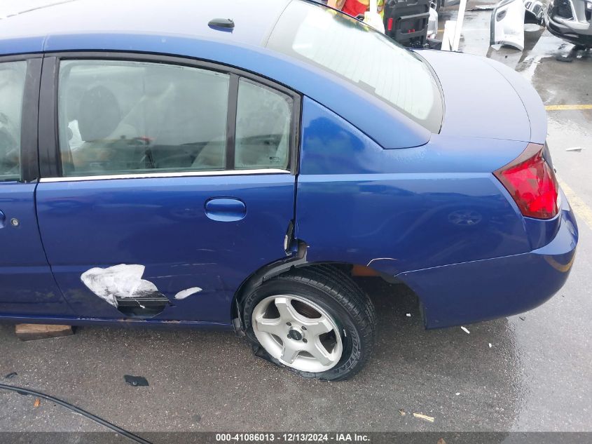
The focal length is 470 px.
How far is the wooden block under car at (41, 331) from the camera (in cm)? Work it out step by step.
Edges: (14, 332), (74, 332)
Real span ≈ 33.5 cm
Span in the image = 74 - 14 = 60 px
Distance = focal length · real span / span in the image = 470 · 33.5 / 60 = 262.4 cm
